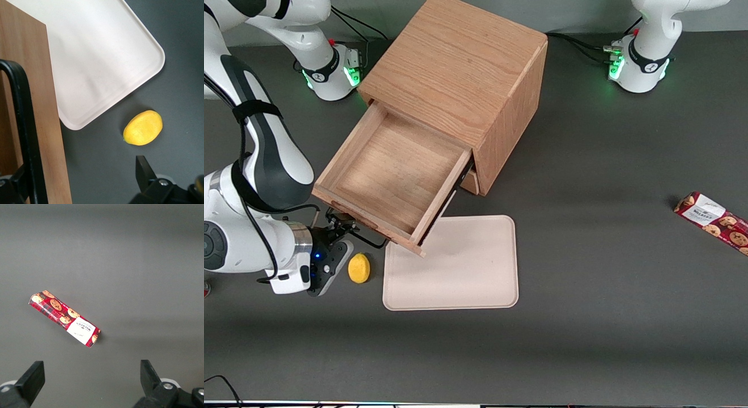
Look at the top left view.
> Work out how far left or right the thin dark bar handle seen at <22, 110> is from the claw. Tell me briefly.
About 4.0 cm to the left, I think.
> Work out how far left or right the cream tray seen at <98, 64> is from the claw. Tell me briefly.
About 1.4 cm to the right, I think.
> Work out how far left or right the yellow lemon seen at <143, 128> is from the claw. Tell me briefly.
About 9.8 cm to the right, I think.
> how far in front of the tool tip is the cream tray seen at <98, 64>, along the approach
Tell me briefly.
Roughly 21.7 cm.
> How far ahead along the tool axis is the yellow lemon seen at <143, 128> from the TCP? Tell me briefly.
Approx. 15.6 cm.
